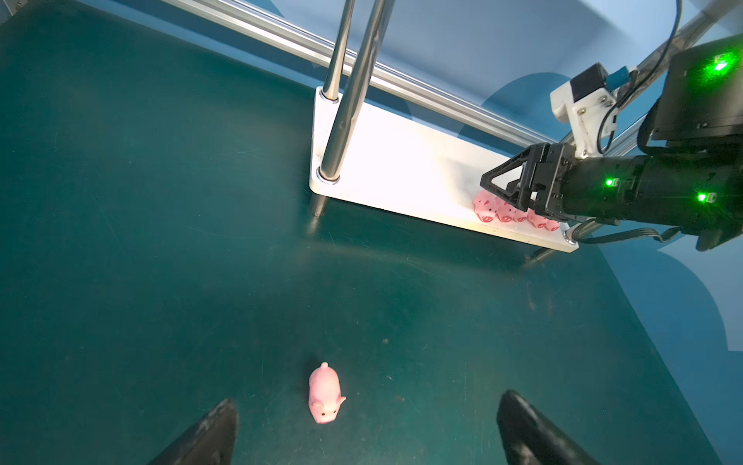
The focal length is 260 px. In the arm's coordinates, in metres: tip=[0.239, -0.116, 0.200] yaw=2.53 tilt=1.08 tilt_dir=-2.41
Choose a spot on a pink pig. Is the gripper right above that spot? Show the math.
Pink pig: at (326, 399)
Spot straight below the gripper: (284, 422)
Gap right in the picture ~ 0.032 m
Gap up in the picture ~ 0.016 m
Picture right, in the arm's axes = (cos(yaw), sin(yaw)) = (cos(2.53), sin(2.53)) = (-0.819, 0.574)
Picture up, in the arm's axes = (-sin(yaw), cos(yaw)) = (-0.574, -0.819)
Move = gap right * picture right + gap up * picture up = 0.032 * (-0.819, 0.574) + 0.016 * (-0.574, -0.819) = (-0.035, 0.005) m
New position = tip + move = (0.239, -0.116) + (-0.035, 0.005) = (0.204, -0.111) m
Length of the move = sqrt((-0.035)**2 + 0.005**2) = 0.035 m
Lined up (within 0.02 m)? 0.035 >= 0.02, so no
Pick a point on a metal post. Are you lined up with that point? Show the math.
Metal post: at (349, 109)
Spot straight below the gripper: (284, 422)
Gap right in the picture ~ 0.000 m
Gap up in the picture ~ 0.228 m
Picture right, in the arm's axes = (cos(yaw), sin(yaw)) = (cos(2.53), sin(2.53)) = (-0.819, 0.574)
Picture up, in the arm's axes = (-sin(yaw), cos(yaw)) = (-0.574, -0.819)
Move = gap right * picture right + gap up * picture up = 0.000 * (-0.819, 0.574) + 0.228 * (-0.574, -0.819) = (-0.131, -0.187) m
New position = tip + move = (0.239, -0.116) + (-0.131, -0.187) = (0.108, -0.303) m
Length of the move = sqrt((-0.131)**2 + (-0.187)**2) = 0.228 m
Lined up (within 0.02 m)? 0.228 >= 0.02, so no
